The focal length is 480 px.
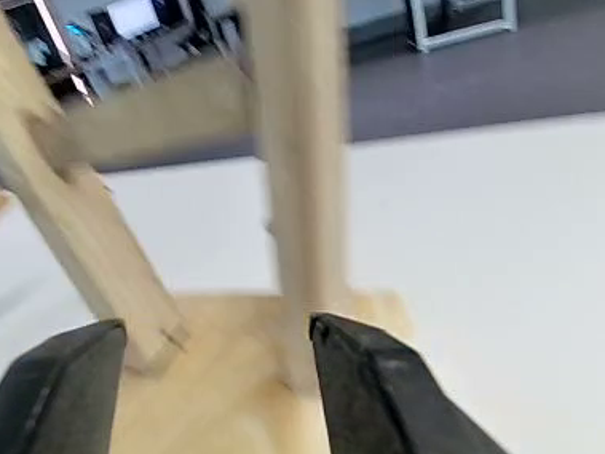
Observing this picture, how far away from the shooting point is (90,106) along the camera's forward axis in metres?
0.19

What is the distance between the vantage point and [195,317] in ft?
0.87

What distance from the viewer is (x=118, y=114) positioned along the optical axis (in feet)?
0.60

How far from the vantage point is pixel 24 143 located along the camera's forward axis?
0.20 metres

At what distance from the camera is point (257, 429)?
188 millimetres

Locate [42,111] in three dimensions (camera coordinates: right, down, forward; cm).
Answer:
(-11.3, -5.1, 20.3)

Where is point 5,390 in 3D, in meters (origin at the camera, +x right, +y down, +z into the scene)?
(-0.042, 0.023, 0.062)

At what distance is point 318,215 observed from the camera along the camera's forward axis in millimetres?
148

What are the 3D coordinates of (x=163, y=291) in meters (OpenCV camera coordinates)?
(-0.071, 0.033, 0.239)

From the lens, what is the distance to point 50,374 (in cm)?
6.5

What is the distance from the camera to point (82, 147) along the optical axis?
195 millimetres

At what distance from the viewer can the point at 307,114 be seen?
0.13 m
